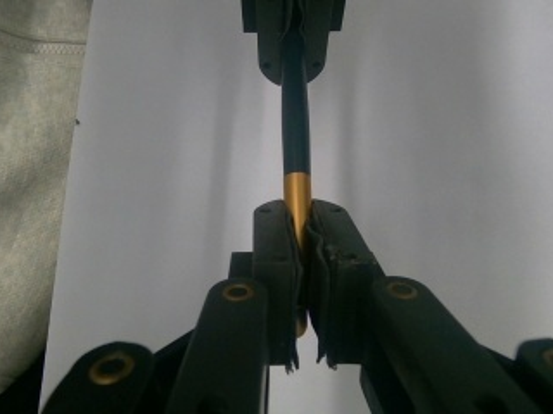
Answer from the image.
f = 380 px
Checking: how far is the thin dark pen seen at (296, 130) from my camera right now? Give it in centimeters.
Roughly 9.6 centimeters from the viewpoint.
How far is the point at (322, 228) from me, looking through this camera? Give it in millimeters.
I'd say 86 millimeters.
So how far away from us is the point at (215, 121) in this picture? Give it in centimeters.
Roughly 19.4 centimeters from the viewpoint.
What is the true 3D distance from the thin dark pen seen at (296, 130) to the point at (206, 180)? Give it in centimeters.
Approximately 10.3 centimeters.
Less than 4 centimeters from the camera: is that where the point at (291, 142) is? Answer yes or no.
no
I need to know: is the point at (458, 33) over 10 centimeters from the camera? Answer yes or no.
yes
